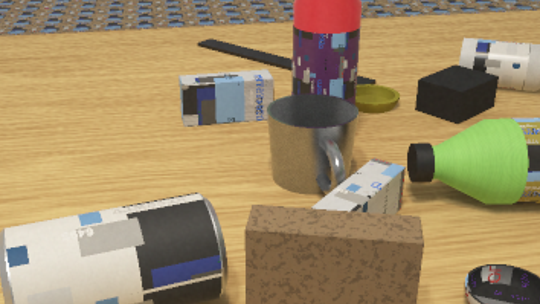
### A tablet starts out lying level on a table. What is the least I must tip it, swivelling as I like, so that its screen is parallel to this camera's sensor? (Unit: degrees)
About 64 degrees

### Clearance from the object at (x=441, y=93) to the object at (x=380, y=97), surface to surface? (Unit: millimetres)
About 17mm

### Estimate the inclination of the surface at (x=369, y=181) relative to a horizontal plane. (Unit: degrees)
About 0 degrees

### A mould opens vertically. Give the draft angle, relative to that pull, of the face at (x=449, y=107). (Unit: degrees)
About 0 degrees

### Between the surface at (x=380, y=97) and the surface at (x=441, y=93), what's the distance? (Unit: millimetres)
About 75mm

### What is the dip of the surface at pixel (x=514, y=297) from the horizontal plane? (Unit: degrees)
About 0 degrees

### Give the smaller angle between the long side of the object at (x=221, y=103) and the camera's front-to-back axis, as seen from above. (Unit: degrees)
About 78 degrees

